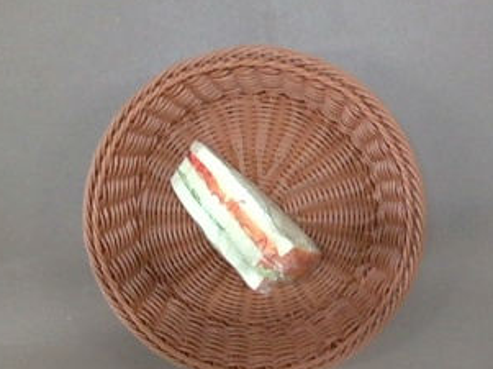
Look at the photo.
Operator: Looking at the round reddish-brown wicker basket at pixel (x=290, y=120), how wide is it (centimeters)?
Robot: 28.8 cm
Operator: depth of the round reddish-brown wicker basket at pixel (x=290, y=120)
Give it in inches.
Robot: 22.4 in
